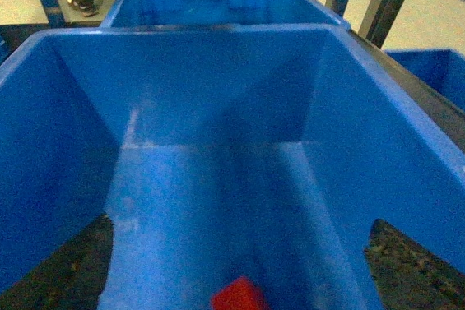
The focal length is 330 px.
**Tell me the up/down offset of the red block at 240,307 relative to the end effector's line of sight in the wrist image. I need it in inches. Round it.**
7 in down

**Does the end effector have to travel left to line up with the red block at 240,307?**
no

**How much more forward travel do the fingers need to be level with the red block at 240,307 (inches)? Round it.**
about 3 in

